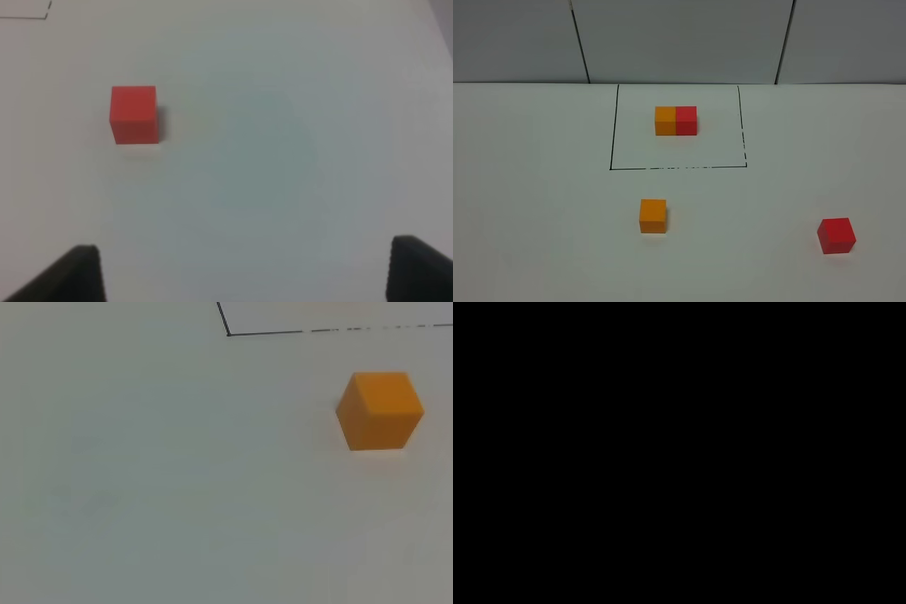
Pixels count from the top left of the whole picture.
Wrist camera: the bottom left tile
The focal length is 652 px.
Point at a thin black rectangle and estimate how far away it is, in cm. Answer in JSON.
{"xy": [313, 331], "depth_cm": 56.1}
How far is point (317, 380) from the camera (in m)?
0.525
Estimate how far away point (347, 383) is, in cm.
52.5
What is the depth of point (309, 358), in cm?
54.0
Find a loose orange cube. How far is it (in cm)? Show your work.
Position in the image: (378, 411)
Edges: (336, 411), (423, 411)
Size in the image = 423 - 336 = 87 px
Real size ≈ 6.3 cm
Depth = focal length * real size / size in the image = 652 * 6.3 / 87 = 47.2 cm
